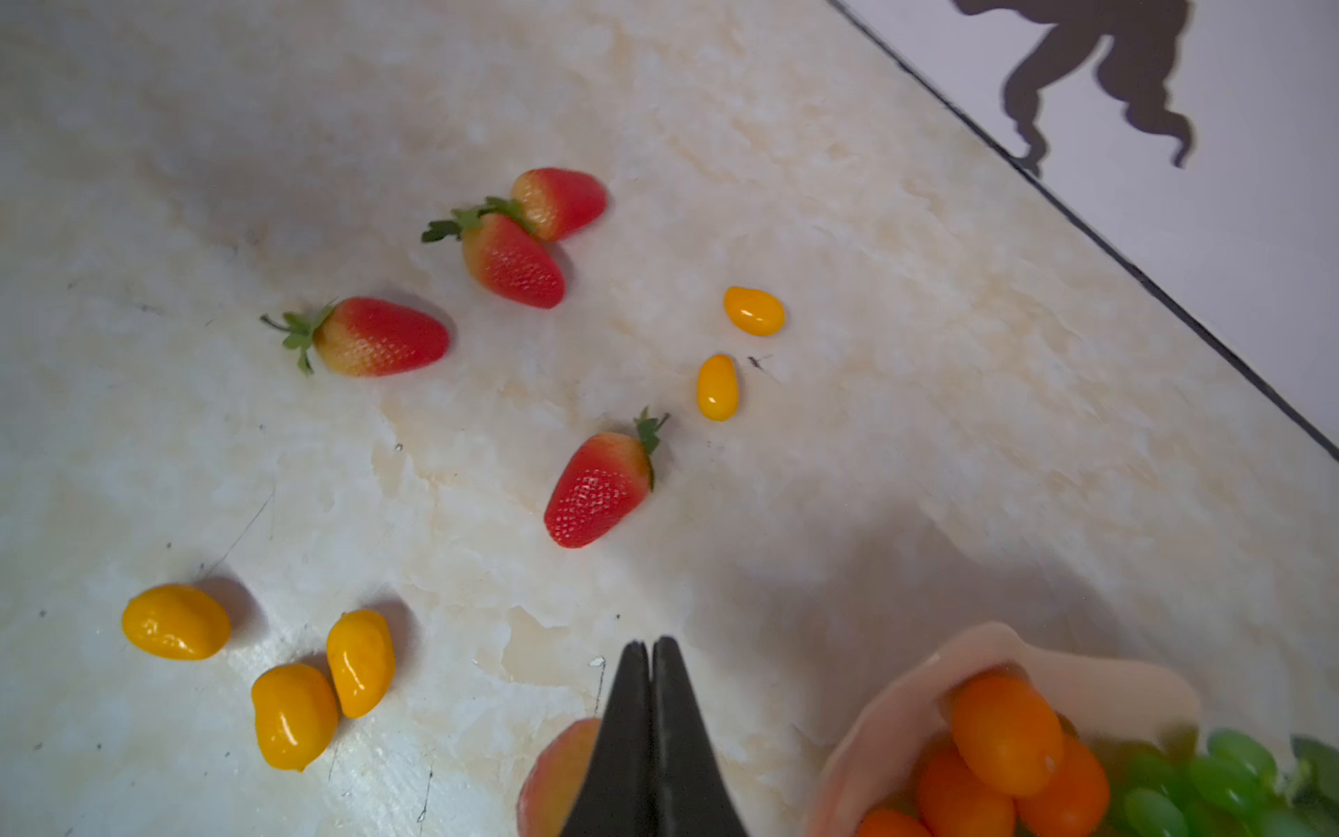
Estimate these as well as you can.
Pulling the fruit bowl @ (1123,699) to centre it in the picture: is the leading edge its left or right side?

Left

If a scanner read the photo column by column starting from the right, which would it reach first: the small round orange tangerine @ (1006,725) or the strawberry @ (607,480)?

The small round orange tangerine

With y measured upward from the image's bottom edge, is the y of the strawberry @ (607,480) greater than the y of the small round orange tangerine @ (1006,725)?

Yes

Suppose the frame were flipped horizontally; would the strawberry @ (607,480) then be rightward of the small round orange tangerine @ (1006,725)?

Yes

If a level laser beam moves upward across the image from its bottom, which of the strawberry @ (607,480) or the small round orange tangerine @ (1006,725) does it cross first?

The small round orange tangerine

